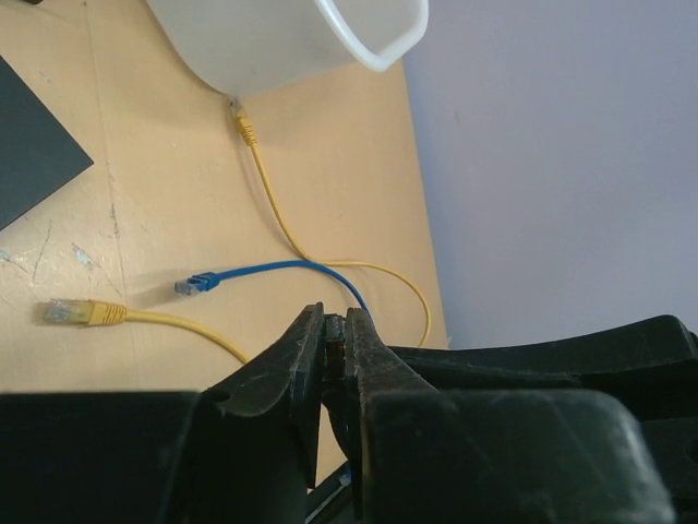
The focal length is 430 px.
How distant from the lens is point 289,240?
1.386 feet

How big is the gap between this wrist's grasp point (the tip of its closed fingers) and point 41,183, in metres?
0.177

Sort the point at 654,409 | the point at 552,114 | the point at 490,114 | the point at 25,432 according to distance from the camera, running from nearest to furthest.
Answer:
the point at 25,432
the point at 654,409
the point at 552,114
the point at 490,114

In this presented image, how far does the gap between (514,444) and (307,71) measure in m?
0.340

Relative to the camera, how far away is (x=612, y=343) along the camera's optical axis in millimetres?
147

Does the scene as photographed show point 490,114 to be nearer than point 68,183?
No

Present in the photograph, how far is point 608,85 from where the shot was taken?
654mm

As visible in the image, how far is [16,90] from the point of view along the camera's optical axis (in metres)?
0.212

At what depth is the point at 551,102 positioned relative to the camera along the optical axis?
27.38 inches

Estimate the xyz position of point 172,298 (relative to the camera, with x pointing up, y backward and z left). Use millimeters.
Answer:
(-22, -301, 127)

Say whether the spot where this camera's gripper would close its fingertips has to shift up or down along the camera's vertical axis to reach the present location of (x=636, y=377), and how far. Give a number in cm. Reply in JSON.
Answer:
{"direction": "down", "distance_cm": 2.0}

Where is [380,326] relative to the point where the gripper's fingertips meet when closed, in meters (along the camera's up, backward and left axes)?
(-0.061, -0.414, -0.043)

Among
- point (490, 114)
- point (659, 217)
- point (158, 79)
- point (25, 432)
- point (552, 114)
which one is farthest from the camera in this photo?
point (490, 114)

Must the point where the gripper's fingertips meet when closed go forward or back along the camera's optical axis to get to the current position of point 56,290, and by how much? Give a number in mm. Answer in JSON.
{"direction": "forward", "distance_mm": 87}

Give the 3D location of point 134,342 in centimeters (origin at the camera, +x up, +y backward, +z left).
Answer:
(-4.7, -27.2, 13.9)

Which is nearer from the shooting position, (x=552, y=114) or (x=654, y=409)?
(x=654, y=409)

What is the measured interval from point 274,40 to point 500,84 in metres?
0.564

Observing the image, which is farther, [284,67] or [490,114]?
[490,114]

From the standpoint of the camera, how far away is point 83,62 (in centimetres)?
26.8

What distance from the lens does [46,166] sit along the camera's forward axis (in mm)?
219

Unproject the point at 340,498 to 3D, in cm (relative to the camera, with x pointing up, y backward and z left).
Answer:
(-23.2, -42.8, 1.1)

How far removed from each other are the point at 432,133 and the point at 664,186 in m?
0.381

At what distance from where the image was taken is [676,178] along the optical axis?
2.030 ft

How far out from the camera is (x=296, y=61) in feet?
1.017

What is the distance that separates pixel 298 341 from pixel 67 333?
7.82 inches

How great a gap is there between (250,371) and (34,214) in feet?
0.711

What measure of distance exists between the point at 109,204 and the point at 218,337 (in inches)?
4.79
